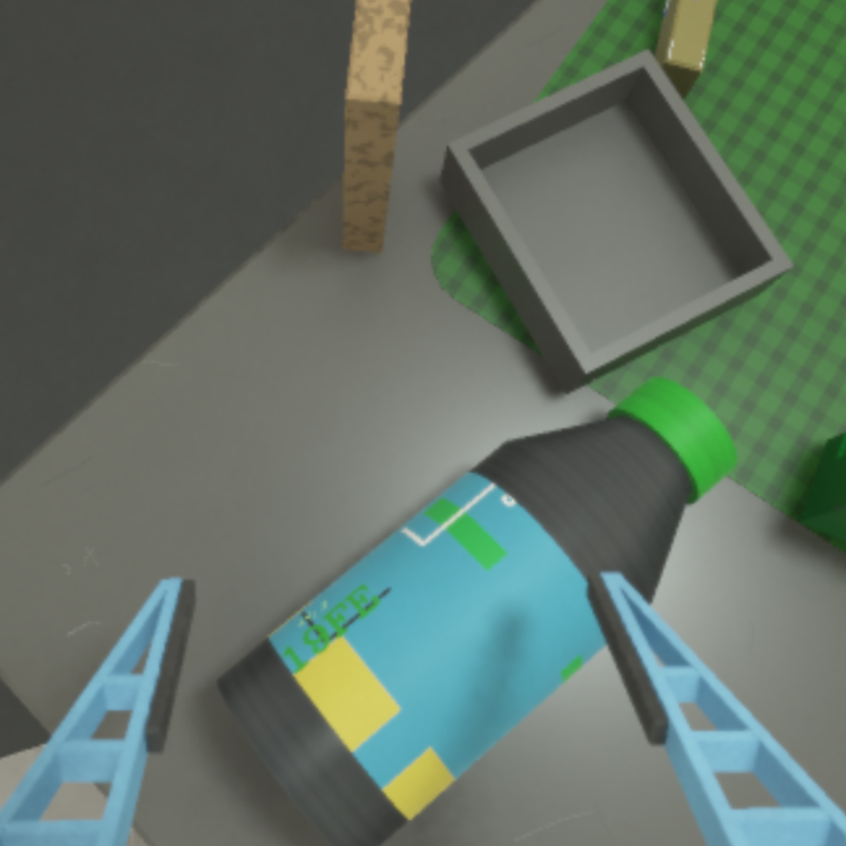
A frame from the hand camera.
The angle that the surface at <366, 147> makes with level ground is 90°.
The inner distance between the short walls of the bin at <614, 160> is 6 centimeters.
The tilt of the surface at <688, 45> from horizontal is 0°.
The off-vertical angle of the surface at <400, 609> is 64°.
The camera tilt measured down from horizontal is 76°.
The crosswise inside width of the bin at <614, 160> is 6 centimeters.
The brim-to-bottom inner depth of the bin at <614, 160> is 2 centimeters.
